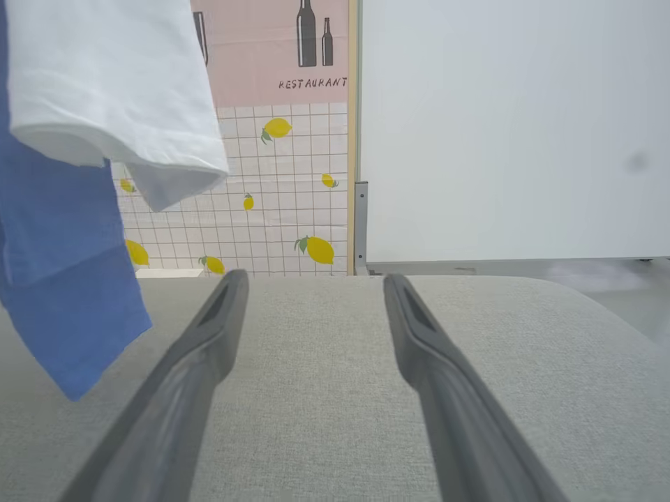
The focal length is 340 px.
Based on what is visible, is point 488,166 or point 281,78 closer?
point 281,78

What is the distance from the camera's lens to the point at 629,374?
34.9 centimetres

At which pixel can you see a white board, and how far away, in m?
(519, 126), 1.029 m

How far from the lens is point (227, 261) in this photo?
1.059 metres

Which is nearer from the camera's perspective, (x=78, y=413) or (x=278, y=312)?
(x=78, y=413)

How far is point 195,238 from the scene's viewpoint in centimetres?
102.8

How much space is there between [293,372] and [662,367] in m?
0.367

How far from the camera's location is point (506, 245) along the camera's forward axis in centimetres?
117.6

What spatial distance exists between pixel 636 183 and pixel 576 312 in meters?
0.924

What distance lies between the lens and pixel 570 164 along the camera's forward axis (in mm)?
1074

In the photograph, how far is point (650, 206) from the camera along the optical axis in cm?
112.6

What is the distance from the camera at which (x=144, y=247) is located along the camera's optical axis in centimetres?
103.9

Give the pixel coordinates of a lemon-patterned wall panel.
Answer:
[276, 175]

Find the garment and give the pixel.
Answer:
[100,83]

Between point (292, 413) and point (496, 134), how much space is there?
1018 mm

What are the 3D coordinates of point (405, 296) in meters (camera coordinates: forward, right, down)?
(0.099, 0.020, 0.013)

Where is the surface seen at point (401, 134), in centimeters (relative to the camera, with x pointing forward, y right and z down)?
(103.3, 19.6, -34.2)

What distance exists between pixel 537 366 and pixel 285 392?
24.7cm

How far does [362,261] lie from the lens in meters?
1.111

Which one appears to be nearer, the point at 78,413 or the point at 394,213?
the point at 78,413
